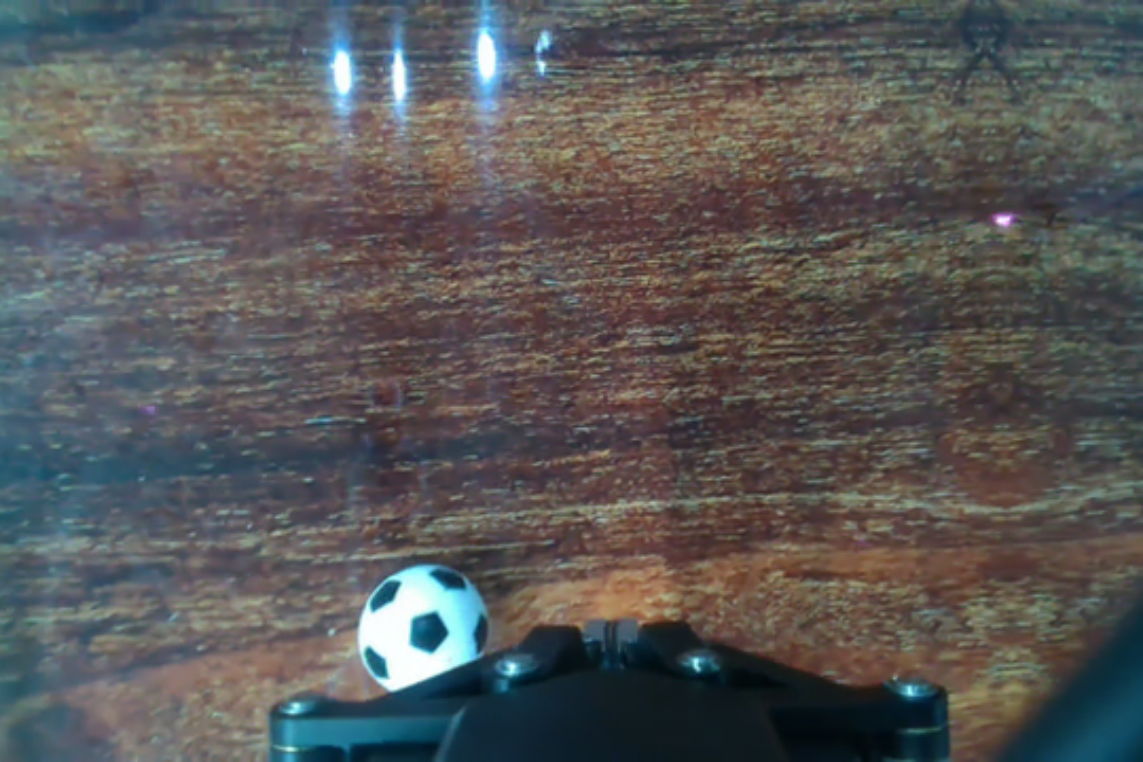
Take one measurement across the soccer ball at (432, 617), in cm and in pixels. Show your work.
True span ~ 3.4 cm
Endpoints: (359, 647), (479, 598)
Span in the image = sqrt((479 - 359)**2 + (647 - 598)**2) = 130 px
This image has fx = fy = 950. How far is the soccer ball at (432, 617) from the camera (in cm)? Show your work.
Depth = focal length * true span / span in the image = 950 * 3.4 / 130 = 24.8 cm
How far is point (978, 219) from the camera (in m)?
0.316
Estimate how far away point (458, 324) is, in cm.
29.3
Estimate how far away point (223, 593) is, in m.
0.281
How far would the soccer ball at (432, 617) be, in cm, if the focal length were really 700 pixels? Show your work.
Depth = focal length * true span / span in the image = 700 * 3.4 / 130 = 18.3 cm
